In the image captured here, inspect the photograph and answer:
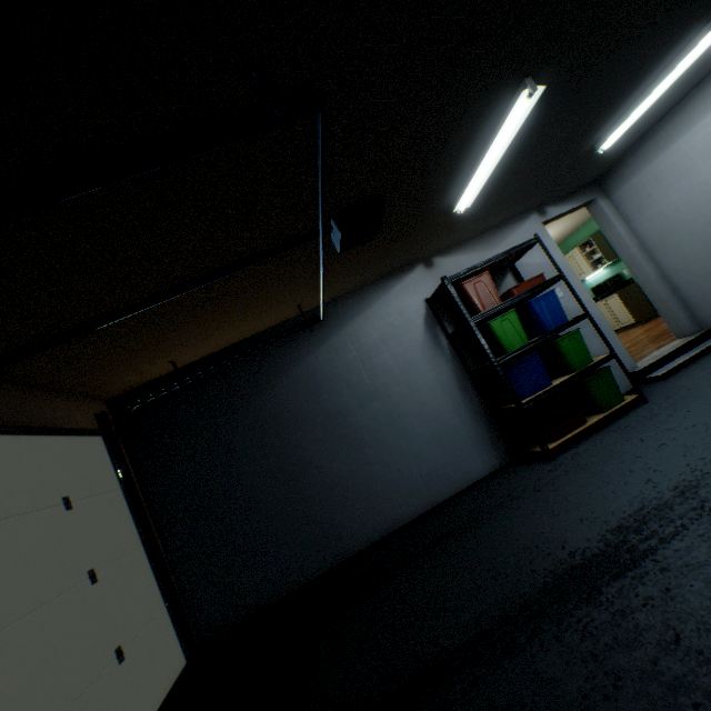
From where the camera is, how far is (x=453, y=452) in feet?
12.4

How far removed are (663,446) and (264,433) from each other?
3.31 metres

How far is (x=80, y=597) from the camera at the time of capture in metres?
2.21

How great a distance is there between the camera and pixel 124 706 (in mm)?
2148

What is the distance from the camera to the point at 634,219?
453cm

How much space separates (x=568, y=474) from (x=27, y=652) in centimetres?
350

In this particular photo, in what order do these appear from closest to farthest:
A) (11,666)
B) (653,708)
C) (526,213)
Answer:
(653,708) → (11,666) → (526,213)

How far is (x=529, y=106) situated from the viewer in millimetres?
2295

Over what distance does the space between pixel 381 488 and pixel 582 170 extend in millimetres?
4253

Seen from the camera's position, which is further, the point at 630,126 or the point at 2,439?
the point at 630,126

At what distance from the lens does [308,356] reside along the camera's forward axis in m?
3.89

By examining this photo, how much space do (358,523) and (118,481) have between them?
7.31 feet

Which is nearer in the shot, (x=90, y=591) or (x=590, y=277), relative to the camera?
(x=90, y=591)

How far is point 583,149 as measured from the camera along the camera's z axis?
3564 millimetres

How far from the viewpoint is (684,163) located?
3.82 m

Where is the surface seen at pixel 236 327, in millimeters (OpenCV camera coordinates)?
(-1166, -277, 3471)

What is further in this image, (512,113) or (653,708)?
(512,113)

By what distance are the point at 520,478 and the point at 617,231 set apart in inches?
143

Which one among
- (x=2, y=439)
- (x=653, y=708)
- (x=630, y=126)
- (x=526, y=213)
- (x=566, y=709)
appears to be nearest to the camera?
(x=653, y=708)

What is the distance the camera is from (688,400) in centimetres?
300

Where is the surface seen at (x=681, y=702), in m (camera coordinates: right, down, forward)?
(0.93, 0.99, 1.02)

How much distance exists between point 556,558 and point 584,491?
0.73 metres

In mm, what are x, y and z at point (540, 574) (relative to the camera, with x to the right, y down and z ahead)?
(956, 1134, 1838)
